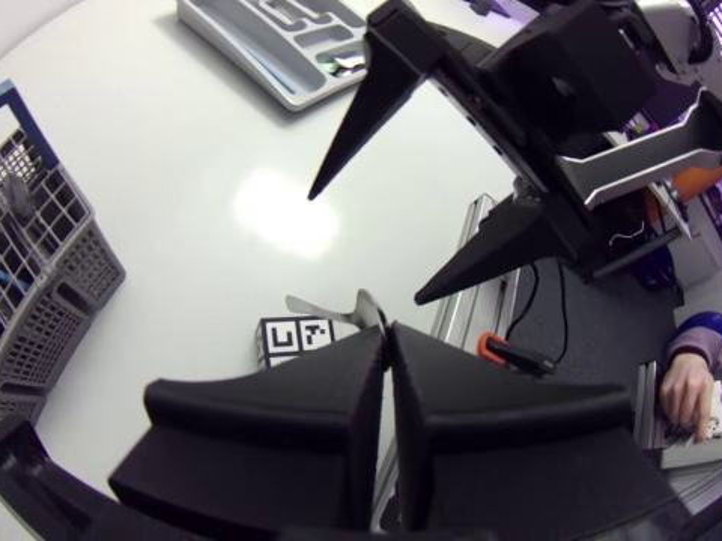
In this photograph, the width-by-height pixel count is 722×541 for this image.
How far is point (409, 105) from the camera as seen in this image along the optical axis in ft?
1.712

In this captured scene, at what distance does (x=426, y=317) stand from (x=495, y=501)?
0.364 meters

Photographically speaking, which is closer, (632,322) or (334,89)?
(334,89)

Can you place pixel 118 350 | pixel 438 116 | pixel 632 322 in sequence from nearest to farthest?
pixel 118 350
pixel 438 116
pixel 632 322

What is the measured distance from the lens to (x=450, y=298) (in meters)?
0.388

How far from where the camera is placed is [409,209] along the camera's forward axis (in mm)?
437

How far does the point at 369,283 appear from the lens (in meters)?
0.377

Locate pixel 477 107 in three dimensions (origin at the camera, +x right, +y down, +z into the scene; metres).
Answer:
(0.052, -0.074, 0.135)

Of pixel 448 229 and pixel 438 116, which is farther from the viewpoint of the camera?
pixel 438 116

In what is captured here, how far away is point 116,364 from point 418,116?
54.4 centimetres

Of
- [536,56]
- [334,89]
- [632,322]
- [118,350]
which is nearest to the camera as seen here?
[536,56]

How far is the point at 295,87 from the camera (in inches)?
17.30

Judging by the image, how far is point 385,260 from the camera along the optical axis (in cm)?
39.5

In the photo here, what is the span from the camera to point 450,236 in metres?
0.447

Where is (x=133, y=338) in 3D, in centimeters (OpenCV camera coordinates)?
(-21.4, 6.7, 26.4)

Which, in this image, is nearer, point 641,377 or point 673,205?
point 641,377

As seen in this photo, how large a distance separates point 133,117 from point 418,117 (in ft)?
1.431

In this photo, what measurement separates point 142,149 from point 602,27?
0.429 m

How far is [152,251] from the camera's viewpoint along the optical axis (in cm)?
29.8

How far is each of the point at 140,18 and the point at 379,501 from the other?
77.4 cm

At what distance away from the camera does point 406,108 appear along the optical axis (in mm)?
515

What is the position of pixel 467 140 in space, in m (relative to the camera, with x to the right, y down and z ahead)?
(0.185, -0.228, 0.546)

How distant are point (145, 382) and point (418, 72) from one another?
319 mm
